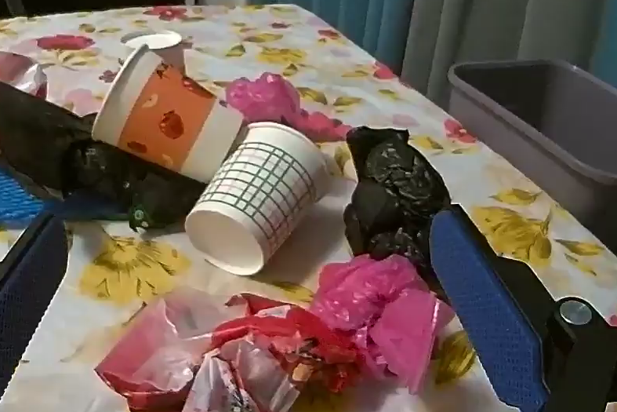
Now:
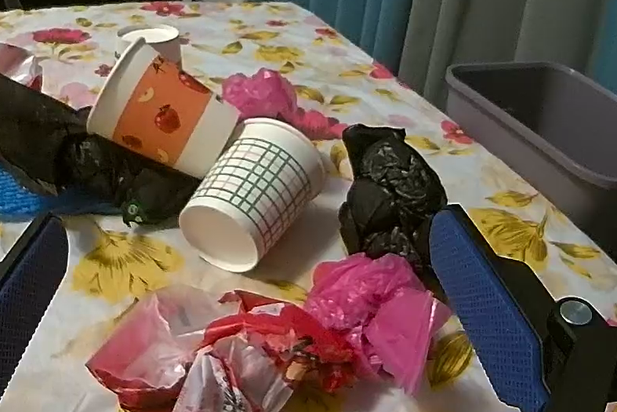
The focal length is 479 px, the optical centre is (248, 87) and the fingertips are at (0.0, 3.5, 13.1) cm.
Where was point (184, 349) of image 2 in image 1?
[192, 352]
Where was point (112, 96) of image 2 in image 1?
[117, 103]
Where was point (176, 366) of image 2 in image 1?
[184, 369]
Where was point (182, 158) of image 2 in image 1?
[187, 162]
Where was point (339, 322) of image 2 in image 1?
[345, 323]
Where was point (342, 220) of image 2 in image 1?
[347, 221]
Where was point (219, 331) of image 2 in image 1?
[226, 334]
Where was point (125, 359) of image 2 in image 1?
[133, 363]
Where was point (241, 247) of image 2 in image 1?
[246, 250]
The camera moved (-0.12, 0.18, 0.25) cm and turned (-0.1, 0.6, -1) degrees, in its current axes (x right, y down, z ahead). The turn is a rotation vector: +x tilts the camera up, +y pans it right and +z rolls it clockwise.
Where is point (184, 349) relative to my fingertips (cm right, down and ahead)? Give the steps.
In image 1: (192, 352)
Lens distortion: too large to triangulate
Depth ~ 17.8 cm
Right of the camera ~ -2.7 cm
Down from the camera ~ 11.0 cm
From the fingertips = (right, down, depth) - fingertips = (-2.7, 11.0, 17.8) - (0.0, 3.5, 13.1) = (-2.7, 7.5, 4.7) cm
Between the fingers? no
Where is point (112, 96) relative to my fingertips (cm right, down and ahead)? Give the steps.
In image 1: (117, 103)
Lens distortion: small
With the camera's turn undone = (117, 103) rotated by (0.1, -0.6, 1) degrees = (111, 100)
Shift in y = 100 - 96 = 4 px, too small to triangulate
Depth ~ 27.6 cm
Right of the camera ~ -8.1 cm
Down from the camera ~ 0.6 cm
From the fingertips = (right, down, depth) - fingertips = (-8.1, 0.6, 27.6) - (0.0, 3.5, 13.1) = (-8.1, -2.9, 14.5) cm
Between the fingers? no
